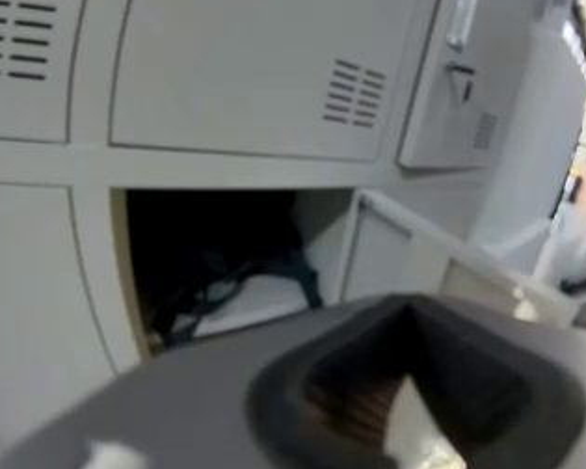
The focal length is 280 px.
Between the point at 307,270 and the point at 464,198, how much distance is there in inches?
12.23

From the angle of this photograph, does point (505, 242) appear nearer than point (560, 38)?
No

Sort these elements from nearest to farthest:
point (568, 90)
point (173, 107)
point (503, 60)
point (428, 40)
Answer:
1. point (173, 107)
2. point (428, 40)
3. point (503, 60)
4. point (568, 90)

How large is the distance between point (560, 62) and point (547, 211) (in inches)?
21.36

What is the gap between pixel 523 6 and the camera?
0.267 m

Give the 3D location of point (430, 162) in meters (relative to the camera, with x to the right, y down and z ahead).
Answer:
(0.184, -0.094, 0.340)

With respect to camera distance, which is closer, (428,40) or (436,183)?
(428,40)

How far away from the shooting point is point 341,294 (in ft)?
1.305

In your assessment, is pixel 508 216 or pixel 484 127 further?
pixel 508 216

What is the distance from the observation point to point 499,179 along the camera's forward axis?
475mm

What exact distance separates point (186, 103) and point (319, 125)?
12.0 cm

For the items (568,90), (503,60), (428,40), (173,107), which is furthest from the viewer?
(568,90)

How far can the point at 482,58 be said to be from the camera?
0.938 ft

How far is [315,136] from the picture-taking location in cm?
26.6

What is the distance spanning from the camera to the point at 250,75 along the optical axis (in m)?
0.213

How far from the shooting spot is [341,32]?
0.215 meters

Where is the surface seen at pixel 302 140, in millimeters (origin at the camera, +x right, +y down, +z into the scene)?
(6, -88, 263)

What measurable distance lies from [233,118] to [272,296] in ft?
0.985

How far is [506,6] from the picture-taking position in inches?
9.97

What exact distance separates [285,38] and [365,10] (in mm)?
90

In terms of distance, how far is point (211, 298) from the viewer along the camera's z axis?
42.7 centimetres

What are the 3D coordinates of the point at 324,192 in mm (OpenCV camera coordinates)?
(45, -62, 422)

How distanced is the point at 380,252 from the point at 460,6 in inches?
12.86
